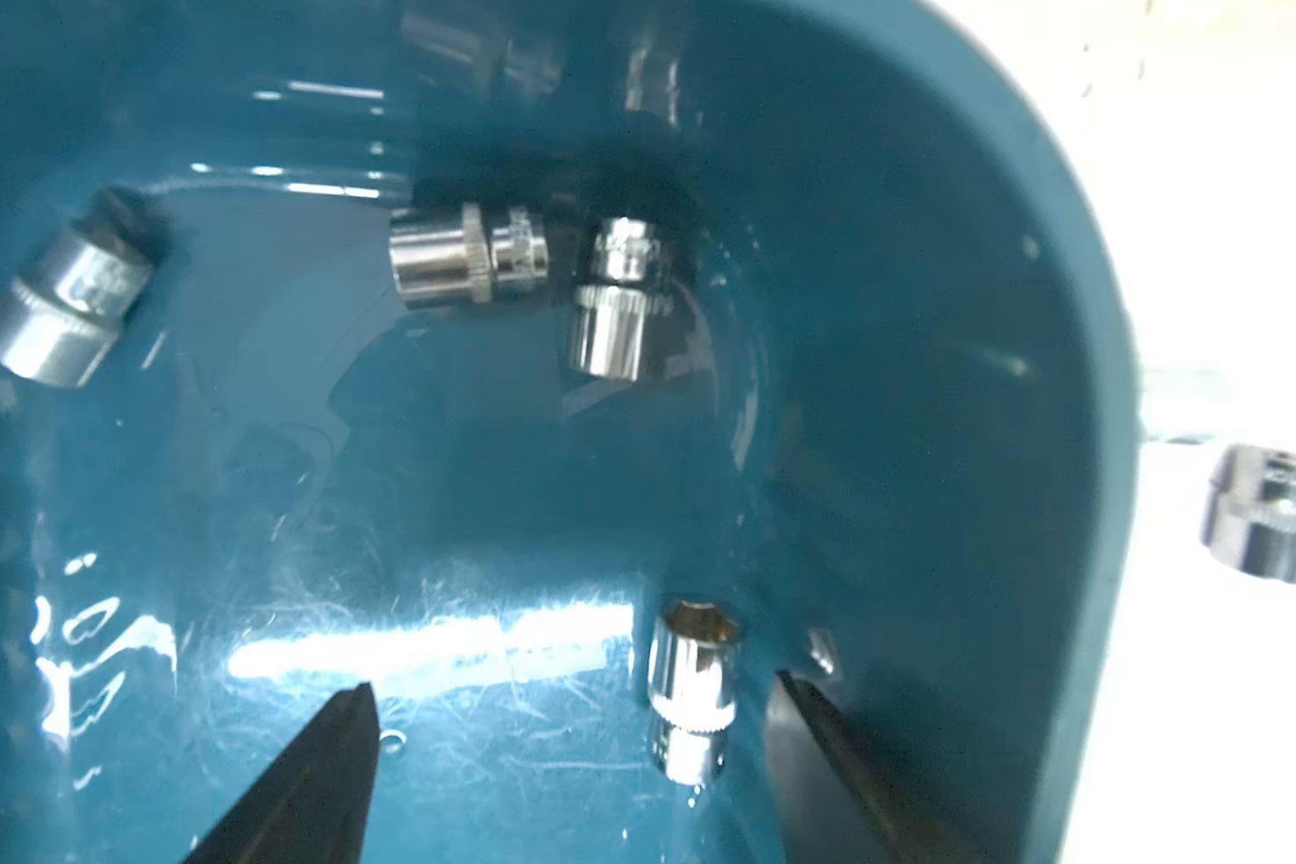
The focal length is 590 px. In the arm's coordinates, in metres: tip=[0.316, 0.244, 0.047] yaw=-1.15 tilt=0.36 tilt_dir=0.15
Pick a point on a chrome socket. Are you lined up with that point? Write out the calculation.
Chrome socket: at (694, 637)
Where the gripper would land: (555, 626)
Offset right in the image ≈ 0.026 m
Offset up in the image ≈ 0.002 m
Image right, in the arm's axes = (cos(yaw), sin(yaw)) = (cos(-1.15), sin(-1.15)) = (0.408, -0.913)
Image up, in the arm's axes = (-sin(yaw), cos(yaw)) = (0.913, 0.408)
Move = offset right · image right + offset up · image up = 0.026 · (0.408, -0.913) + 0.002 · (0.913, 0.408) = (0.012, -0.023) m
Goal = tip + move = (0.316, 0.244) + (0.012, -0.023) = (0.328, 0.221) m
Distance to move = √(0.012² + (-0.023)²) = 0.026 m
Lined up (within 0.02 m)? 0.026 ≥ 0.02, so no
